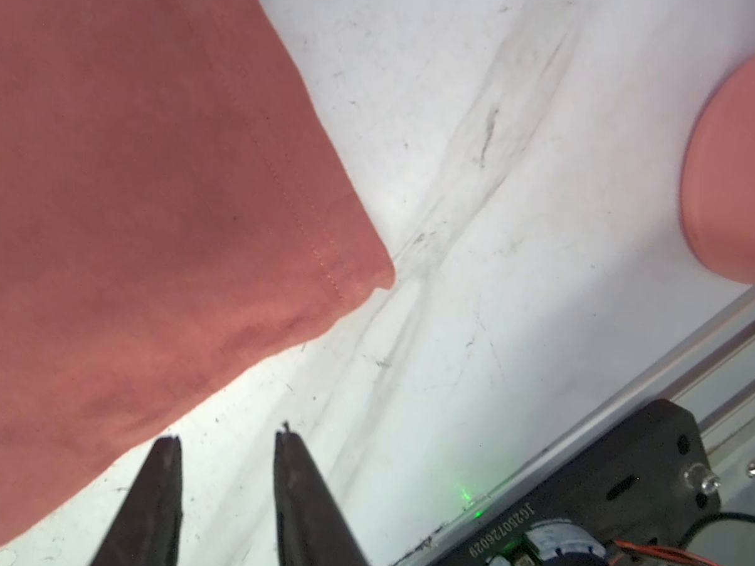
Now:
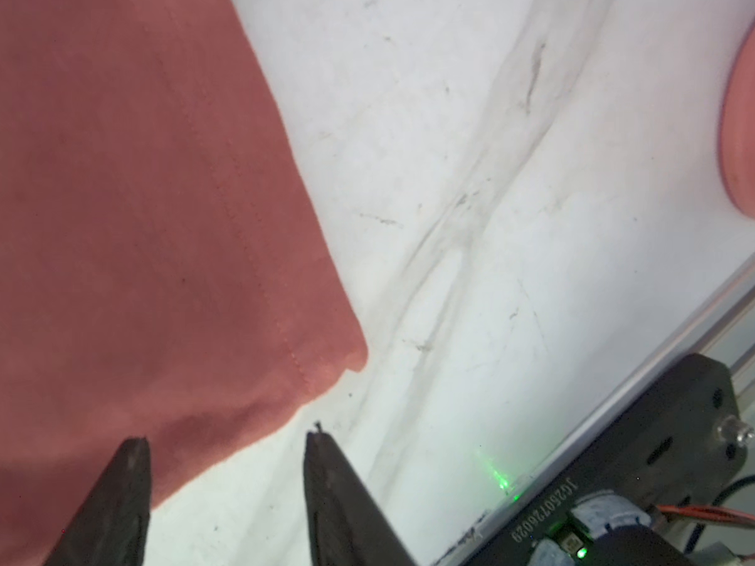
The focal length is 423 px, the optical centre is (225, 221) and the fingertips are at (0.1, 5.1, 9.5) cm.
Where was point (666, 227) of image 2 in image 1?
[627, 275]
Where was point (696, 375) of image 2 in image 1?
[659, 418]
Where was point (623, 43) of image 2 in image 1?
[575, 110]
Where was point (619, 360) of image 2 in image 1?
[580, 397]
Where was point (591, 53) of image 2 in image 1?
[543, 118]
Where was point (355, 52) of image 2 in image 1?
[325, 112]
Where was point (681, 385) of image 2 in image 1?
[643, 426]
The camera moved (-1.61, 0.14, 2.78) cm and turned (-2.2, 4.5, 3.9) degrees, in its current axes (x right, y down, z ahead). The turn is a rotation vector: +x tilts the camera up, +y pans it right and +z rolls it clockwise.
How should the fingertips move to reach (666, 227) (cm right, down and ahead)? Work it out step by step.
Match in image 1: (627, 275)
Lens distortion: small
Corrected for the turn = (627, 275) rotated by (2.2, -4.5, -3.9) degrees = (569, 231)
Parallax in x = 569 - 666 = -97 px
Pixels from centre = 569 - 225 = 344 px
Depth = (focal length * move right - pixels from centre * move ahead) / parallax = (423 * (-1.61) - 344 * 2.78) / (-97) = (-681.03 - 956.32) / (-97) = -1637.35 / (-97) = 16.9 cm
Right of the camera = (x - centre x) * depth / focal length = (666 - 225) * 16.9 / 423 = 17.6 cm
Down from the camera = (y - centre y) * depth / focal length = (227 - 221) * 16.9 / 423 = 0.2 cm
Offset = (right, down, depth) - fingertips = (17.6, 0.2, 16.9) - (0.1, 5.1, 9.5) = (17.5, -4.9, 7.4) cm
Between the fingers? no
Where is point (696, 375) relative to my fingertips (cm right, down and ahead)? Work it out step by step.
Match in image 1: (659, 418)
Lens distortion: small
Corrected for the turn = (659, 418) rotated by (2.2, -4.5, -3.9) degrees = (601, 359)
Parallax in x = 601 - 696 = -95 px
Pixels from centre = 601 - 225 = 376 px
Depth = (focal length * move right - pixels from centre * move ahead) / parallax = (423 * (-1.61) - 376 * 2.78) / (-95) = (-681.03 - 1045.28) / (-95) = -1726.31 / (-95) = 18.2 cm
Right of the camera: about 20.4 cm
Down from the camera: about 6.2 cm
Offset = (right, down, depth) - fingertips = (20.4, 6.2, 18.2) - (0.1, 5.1, 9.5) = (20.3, 1.1, 8.7) cm
Between the fingers? no
